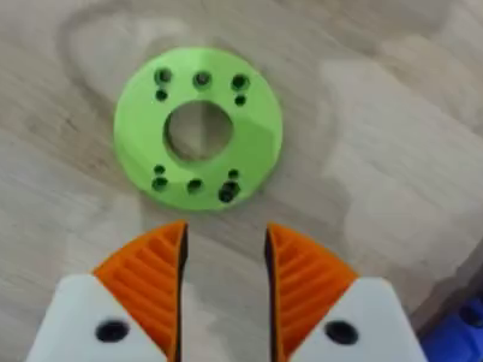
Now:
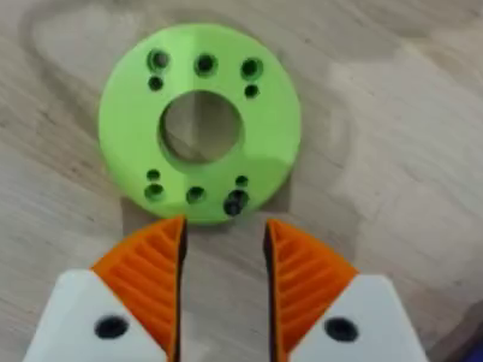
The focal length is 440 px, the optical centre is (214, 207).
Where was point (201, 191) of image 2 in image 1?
[199, 183]
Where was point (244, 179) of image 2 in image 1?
[236, 172]
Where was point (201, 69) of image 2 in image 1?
[198, 83]
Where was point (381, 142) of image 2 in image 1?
[352, 141]
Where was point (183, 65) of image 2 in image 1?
[183, 80]
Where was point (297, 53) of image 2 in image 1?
[279, 67]
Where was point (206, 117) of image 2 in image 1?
[204, 119]
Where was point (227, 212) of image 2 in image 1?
[221, 199]
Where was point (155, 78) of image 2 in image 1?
[160, 91]
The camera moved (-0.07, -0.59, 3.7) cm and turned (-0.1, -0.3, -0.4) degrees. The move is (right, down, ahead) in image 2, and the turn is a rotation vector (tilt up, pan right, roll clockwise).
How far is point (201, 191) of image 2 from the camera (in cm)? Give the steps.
Same point in image 1: (199, 183)
Lens distortion: small
With the camera's turn undone = (199, 183) rotated by (0.1, 0.3, 0.4) degrees = (201, 182)
Parallax in y = 182 - 191 = -9 px, too small to triangulate
Depth by eye ~ 20.1 cm
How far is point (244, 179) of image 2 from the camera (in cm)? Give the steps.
Same point in image 1: (236, 172)
Lens distortion: small
With the camera's turn undone = (236, 172) rotated by (0.1, 0.3, 0.4) degrees = (239, 171)
Parallax in y = 171 - 179 = -8 px, too small to triangulate
Depth by eye ~ 20.0 cm
